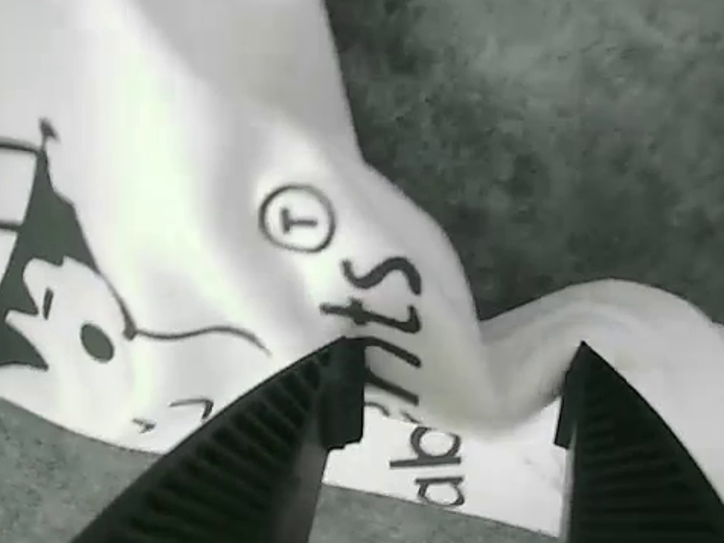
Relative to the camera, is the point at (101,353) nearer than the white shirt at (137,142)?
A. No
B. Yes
A
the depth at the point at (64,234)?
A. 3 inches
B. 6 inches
B
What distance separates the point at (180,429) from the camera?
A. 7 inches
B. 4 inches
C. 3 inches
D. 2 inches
A
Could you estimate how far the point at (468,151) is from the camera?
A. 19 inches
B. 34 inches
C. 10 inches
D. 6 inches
D
